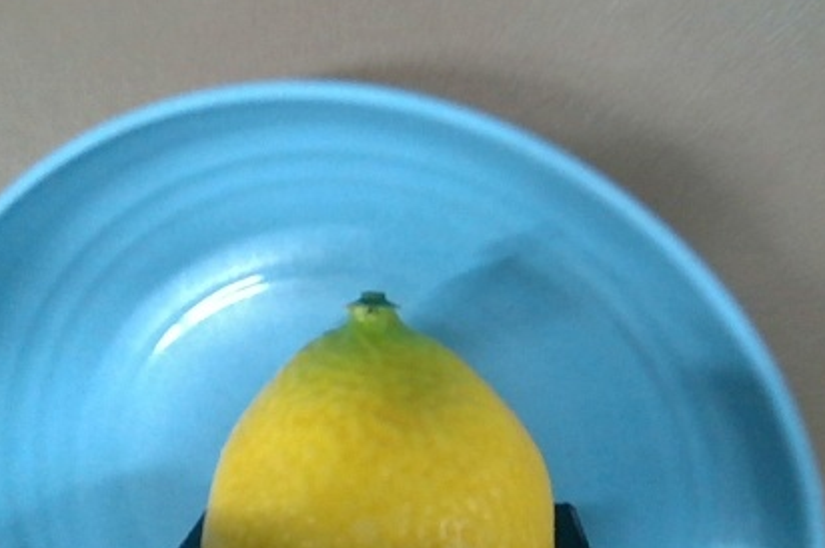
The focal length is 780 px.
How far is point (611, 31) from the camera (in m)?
0.16
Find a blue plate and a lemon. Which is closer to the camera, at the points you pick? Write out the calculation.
Blue plate: at (119, 305), depth ≈ 17.7 cm
Lemon: at (377, 545), depth ≈ 10.9 cm
Comparison: 10.9 < 17.7
Closer to the camera: lemon
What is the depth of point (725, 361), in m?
0.15
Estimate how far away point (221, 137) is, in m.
0.15
